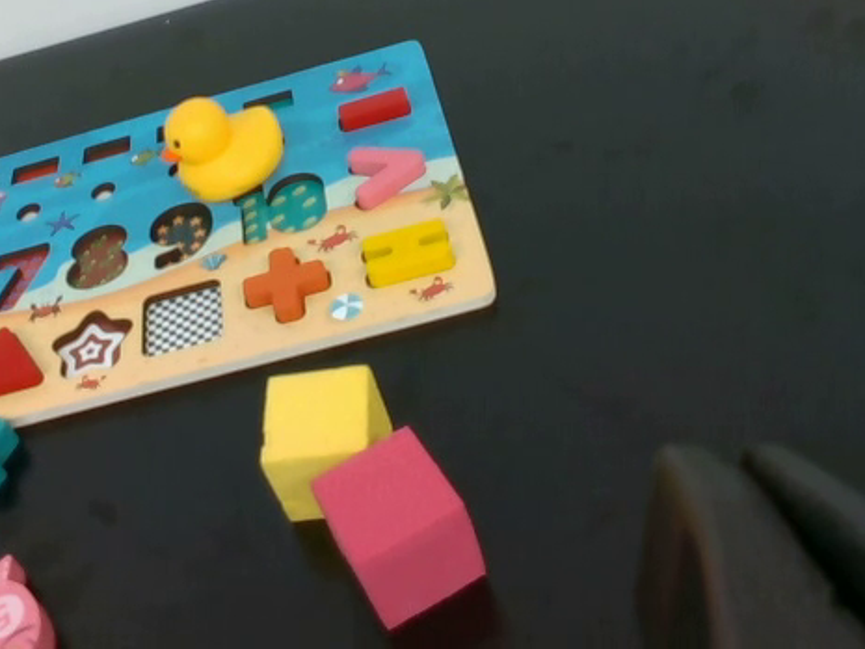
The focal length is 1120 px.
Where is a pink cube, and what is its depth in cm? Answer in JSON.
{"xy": [400, 525], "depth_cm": 29.0}
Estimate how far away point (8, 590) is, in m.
0.341
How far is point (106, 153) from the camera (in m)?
0.504
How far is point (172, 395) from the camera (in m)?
0.391
